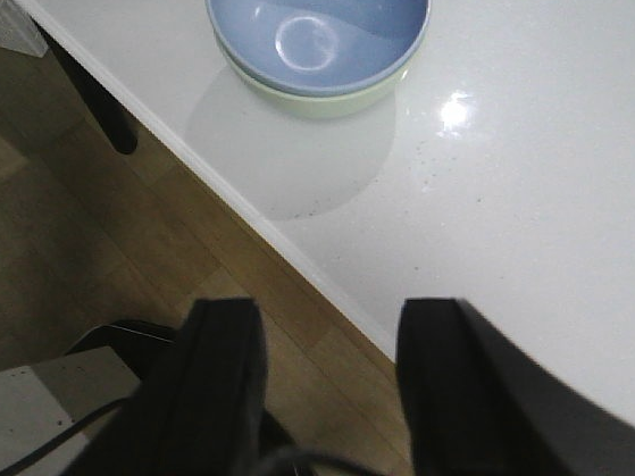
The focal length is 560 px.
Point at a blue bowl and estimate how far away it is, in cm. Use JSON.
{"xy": [319, 13], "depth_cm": 39.3}
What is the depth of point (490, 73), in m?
0.399
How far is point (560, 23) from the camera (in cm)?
41.6
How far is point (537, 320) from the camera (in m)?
0.328
